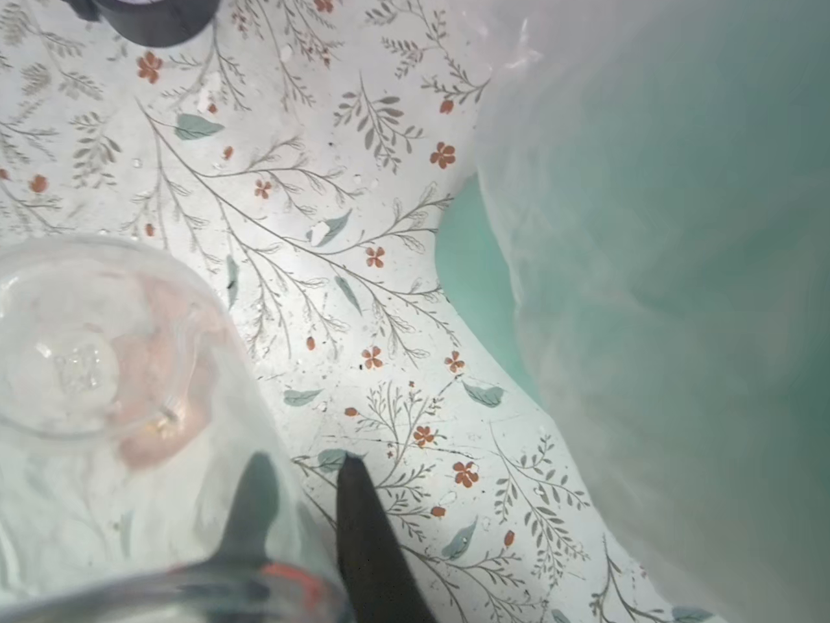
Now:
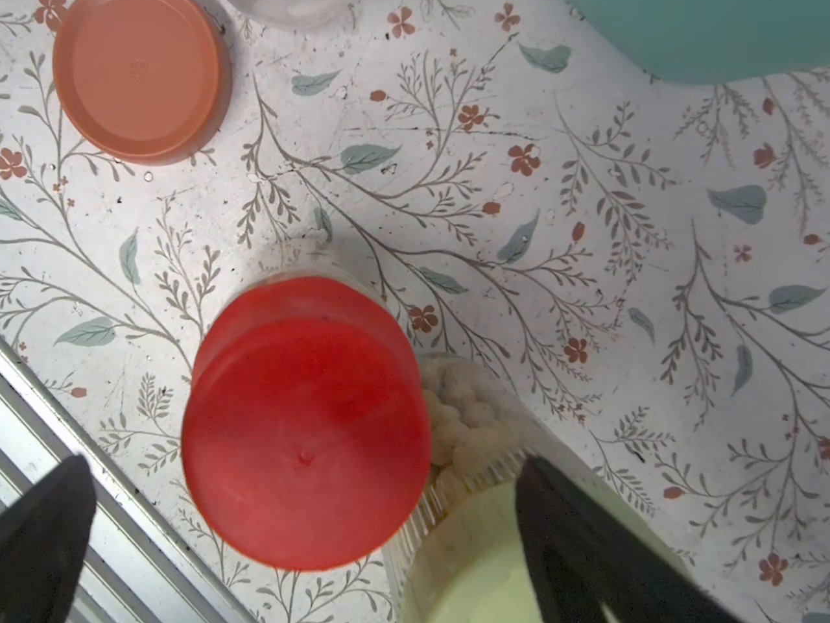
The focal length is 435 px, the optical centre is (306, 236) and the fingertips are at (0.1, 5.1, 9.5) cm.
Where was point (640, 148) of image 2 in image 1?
[560, 474]
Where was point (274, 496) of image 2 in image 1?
out of view
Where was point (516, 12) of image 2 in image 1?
[461, 358]
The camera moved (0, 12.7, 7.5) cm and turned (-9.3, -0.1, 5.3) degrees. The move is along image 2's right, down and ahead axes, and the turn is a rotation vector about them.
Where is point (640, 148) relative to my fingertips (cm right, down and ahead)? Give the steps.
Match in image 1: (560, 474)
Lens distortion: small, but non-square pixels can throw off triangulation
Estimated depth ≈ 23.4 cm
Right of the camera ≈ 18.0 cm
Down from the camera ≈ -4.4 cm
Offset = (right, down, depth) − fingertips = (18.0, -4.4, 23.4) − (0.1, 5.1, 9.5) = (17.9, -9.5, 13.9) cm
Between the fingers? no
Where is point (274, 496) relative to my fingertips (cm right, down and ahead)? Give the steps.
Match in image 1: out of view, so can't triangulate
Estimated depth ≈ 10.9 cm
Right of the camera ≈ -0.8 cm
Down from the camera ≈ 6.1 cm
Offset = (right, down, depth) − fingertips = (-0.8, 6.1, 10.9) − (0.1, 5.1, 9.5) = (-0.9, 1.0, 1.4) cm
Between the fingers? maybe
